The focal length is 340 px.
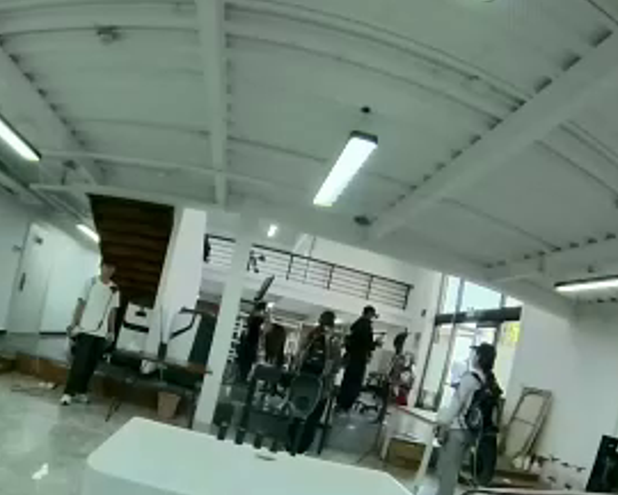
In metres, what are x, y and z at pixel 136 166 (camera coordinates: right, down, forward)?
(-2.101, -1.129, 4.154)

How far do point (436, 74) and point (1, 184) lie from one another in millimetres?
5419

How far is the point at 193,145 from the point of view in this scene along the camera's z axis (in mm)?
3623

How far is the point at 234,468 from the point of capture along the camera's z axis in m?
1.285

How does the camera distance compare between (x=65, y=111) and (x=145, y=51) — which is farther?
(x=65, y=111)

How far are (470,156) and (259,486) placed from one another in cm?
286.5

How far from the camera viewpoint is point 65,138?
10.740 feet

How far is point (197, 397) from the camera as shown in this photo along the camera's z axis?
391.1 cm

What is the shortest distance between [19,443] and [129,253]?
12.546 ft

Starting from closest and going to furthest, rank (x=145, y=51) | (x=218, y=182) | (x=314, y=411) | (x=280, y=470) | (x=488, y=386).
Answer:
1. (x=280, y=470)
2. (x=145, y=51)
3. (x=488, y=386)
4. (x=314, y=411)
5. (x=218, y=182)

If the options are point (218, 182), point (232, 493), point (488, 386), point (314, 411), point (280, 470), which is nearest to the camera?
point (232, 493)

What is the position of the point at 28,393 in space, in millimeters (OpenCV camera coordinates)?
(-3088, 1472, 2790)

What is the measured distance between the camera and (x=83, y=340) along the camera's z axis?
3138mm

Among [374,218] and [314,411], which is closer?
[314,411]

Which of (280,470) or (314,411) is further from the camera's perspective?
(314,411)

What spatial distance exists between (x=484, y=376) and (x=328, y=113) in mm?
2517

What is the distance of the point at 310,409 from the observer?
330.6cm

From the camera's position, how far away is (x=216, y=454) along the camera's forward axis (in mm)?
1391

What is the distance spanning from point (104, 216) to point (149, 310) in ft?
5.625

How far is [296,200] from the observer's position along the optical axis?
4685 mm

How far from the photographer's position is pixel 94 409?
2.966 m

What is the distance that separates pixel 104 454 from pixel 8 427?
74.83 inches

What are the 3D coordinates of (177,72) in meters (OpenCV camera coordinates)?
(-0.930, -1.407, 2.587)
